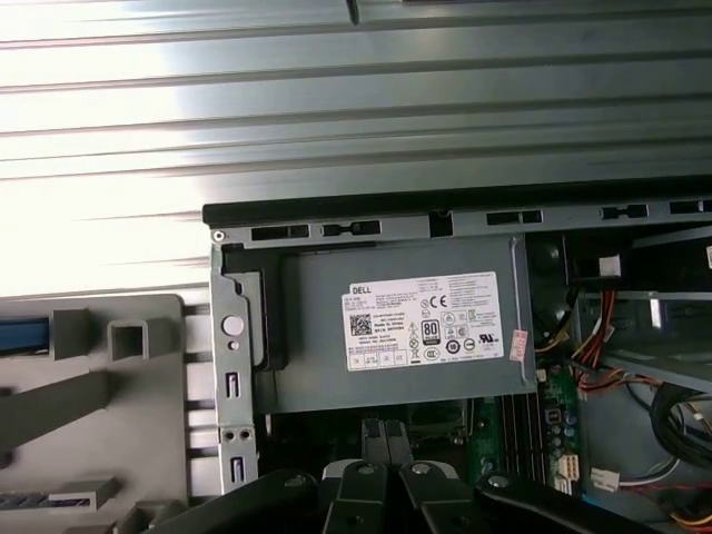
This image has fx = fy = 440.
Question: The labelled power supply: how wide? (Unit: cm)
Answer: about 8.8 cm

Question: distance camera the bright blue strip
(Unit: cm)
Answer: about 30.1 cm

Question: The labelled power supply, length end to end? (Unit: cm)
Answer: about 13.6 cm

Question: Which is the more distant of the grey fixture and the labelled power supply?
Answer: the grey fixture

